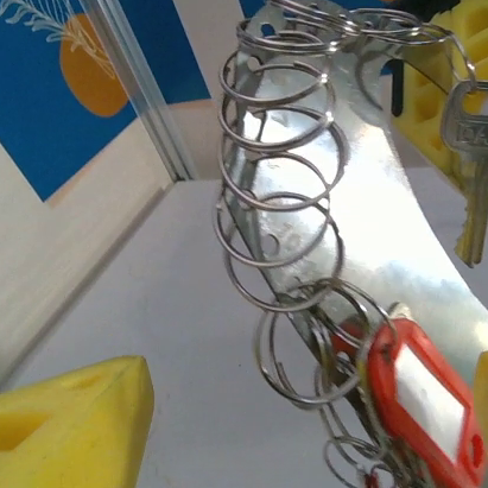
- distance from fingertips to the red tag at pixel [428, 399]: 3 centimeters
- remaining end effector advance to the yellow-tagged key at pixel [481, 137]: 6 centimeters
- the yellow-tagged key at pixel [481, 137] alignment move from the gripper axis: right 5 centimeters, then up 3 centimeters
